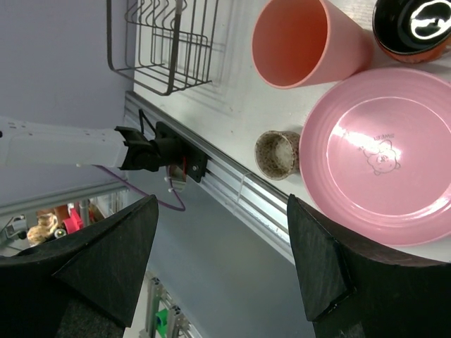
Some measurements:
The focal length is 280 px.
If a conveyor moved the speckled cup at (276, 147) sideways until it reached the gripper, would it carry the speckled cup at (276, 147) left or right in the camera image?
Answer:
left
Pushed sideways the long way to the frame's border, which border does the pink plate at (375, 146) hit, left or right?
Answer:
left
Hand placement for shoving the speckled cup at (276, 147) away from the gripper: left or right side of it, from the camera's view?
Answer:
left
